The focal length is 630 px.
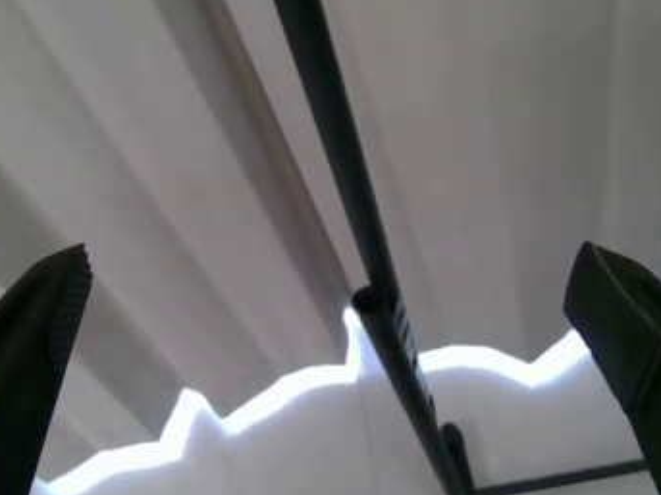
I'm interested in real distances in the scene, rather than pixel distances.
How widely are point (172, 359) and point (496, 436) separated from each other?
59.1 cm

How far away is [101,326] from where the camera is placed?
1.011 meters

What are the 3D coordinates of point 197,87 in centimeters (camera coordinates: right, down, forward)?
(-16.3, -19.3, 75.8)

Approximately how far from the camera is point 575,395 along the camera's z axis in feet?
3.590

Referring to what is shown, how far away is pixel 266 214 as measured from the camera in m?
0.918

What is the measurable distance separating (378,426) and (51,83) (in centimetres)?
77.9

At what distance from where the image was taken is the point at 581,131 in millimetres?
840

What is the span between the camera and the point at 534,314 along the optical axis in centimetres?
109.0

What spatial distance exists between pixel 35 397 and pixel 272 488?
1.003 metres

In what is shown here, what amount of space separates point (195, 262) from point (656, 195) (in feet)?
2.249

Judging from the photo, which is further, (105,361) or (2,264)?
(105,361)

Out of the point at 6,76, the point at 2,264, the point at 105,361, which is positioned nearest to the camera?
the point at 6,76

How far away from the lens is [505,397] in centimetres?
111.8

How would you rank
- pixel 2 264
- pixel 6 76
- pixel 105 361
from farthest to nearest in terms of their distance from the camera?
pixel 105 361
pixel 2 264
pixel 6 76

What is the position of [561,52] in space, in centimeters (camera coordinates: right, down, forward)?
(26.3, -22.3, 75.4)

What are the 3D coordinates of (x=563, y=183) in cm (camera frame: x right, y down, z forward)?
(31.9, -8.7, 90.1)

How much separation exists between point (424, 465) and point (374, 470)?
0.087 metres

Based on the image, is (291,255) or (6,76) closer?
(6,76)

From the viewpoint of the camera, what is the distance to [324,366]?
3.917 feet

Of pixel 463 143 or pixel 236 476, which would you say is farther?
pixel 236 476

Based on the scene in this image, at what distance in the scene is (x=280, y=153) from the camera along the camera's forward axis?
2.887ft

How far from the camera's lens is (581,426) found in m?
1.065

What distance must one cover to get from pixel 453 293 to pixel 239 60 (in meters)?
0.528
